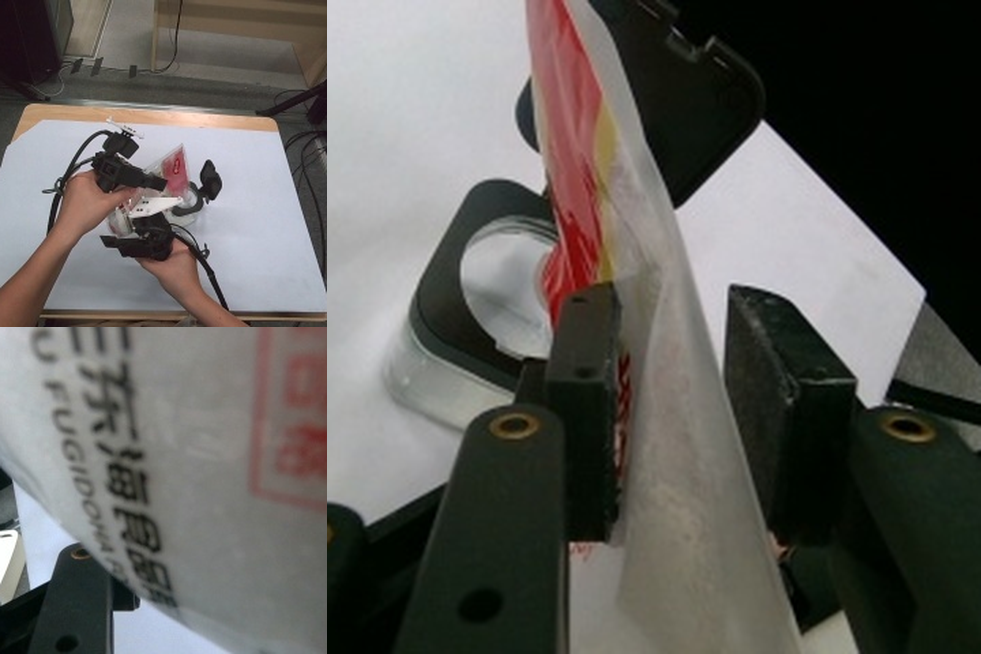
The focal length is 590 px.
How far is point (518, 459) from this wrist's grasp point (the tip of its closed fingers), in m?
0.049

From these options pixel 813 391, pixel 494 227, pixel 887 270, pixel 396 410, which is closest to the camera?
pixel 813 391

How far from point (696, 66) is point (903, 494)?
160mm

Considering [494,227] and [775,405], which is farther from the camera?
[494,227]

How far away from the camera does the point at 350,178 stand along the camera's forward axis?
0.275 metres

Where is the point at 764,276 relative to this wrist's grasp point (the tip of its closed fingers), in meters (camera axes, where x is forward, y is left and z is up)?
(0.284, -0.070, 0.035)

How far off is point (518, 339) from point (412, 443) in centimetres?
7.2

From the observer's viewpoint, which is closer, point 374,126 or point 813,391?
point 813,391

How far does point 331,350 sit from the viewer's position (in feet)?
0.796

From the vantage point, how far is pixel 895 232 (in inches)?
47.35

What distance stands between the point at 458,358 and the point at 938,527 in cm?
16.3

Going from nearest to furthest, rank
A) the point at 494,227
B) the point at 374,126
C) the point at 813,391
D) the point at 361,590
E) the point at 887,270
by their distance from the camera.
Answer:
the point at 361,590
the point at 813,391
the point at 494,227
the point at 374,126
the point at 887,270

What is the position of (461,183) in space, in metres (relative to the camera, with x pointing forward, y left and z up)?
(0.306, 0.102, 0.076)

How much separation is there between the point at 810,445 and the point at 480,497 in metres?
0.044

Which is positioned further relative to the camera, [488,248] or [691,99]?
[488,248]

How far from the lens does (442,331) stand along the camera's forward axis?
0.188m

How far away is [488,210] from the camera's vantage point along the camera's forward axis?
0.213m

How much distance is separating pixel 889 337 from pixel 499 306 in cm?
29.0

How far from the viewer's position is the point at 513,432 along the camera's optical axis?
0.247 feet

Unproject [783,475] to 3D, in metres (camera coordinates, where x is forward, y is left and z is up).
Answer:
(0.082, -0.017, -0.020)

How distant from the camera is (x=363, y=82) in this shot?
0.973ft

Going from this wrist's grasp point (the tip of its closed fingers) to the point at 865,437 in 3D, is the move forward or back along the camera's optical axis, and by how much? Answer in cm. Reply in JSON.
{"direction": "back", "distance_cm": 3.8}

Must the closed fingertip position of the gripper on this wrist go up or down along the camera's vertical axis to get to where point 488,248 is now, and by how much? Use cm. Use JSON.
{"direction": "up", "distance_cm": 4.2}

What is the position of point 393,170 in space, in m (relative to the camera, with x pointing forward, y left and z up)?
(0.289, 0.131, 0.079)

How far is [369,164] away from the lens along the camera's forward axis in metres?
0.282

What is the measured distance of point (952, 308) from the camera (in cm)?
127.5

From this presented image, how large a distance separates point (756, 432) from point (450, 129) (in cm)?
28.5
